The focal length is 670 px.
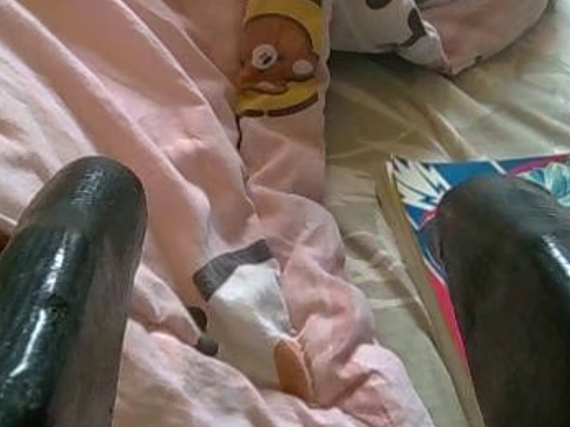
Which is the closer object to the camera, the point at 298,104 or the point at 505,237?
the point at 505,237

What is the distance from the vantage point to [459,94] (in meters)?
0.418

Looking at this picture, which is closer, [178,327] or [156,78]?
[178,327]

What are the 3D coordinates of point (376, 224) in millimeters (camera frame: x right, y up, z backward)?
(45, -5, -336)

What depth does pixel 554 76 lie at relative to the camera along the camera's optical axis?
450 millimetres

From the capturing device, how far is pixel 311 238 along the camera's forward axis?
303 mm

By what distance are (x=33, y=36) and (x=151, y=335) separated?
0.434ft

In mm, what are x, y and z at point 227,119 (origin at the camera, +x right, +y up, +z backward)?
(-29, 47, -325)

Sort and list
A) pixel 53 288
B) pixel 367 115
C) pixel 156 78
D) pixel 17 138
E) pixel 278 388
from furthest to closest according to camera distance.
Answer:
pixel 367 115
pixel 156 78
pixel 278 388
pixel 17 138
pixel 53 288

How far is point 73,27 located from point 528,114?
0.279 m

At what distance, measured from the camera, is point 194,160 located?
11.44 inches

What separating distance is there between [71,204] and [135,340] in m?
0.145

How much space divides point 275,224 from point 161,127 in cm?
6.7

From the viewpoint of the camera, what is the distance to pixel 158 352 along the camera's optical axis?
0.746 feet

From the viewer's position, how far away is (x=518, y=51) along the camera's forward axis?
0.460 meters

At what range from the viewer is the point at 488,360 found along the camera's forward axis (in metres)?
0.090

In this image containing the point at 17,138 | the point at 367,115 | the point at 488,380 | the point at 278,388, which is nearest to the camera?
the point at 488,380

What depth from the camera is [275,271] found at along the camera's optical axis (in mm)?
285

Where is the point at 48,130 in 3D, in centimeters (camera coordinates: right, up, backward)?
(-8.7, 3.0, -23.8)

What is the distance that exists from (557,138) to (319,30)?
0.173 meters

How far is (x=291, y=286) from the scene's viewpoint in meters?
0.282

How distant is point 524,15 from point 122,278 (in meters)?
0.438

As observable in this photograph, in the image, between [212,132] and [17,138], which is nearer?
[17,138]
